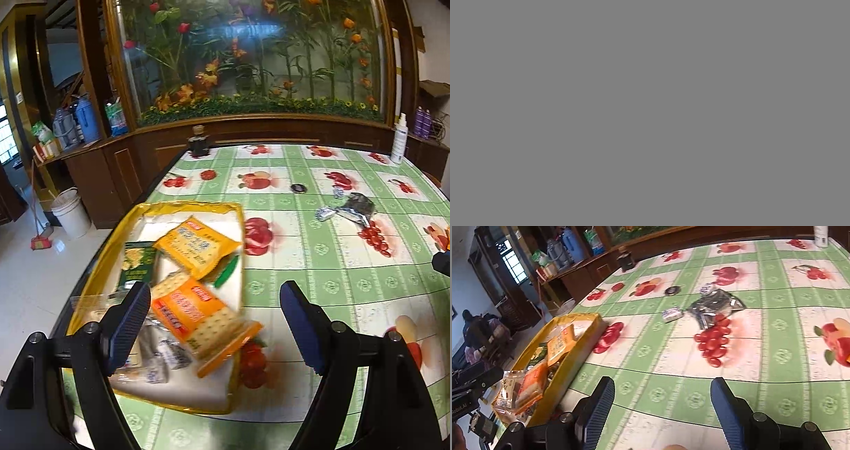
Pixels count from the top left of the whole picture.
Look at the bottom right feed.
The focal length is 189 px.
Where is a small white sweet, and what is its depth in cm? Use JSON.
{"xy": [672, 314], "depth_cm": 32.2}
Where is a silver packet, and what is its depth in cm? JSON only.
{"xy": [715, 304], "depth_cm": 27.8}
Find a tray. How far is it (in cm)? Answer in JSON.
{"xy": [577, 362], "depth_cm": 31.2}
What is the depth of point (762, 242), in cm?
46.4
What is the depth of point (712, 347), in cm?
24.8
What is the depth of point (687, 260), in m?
0.536
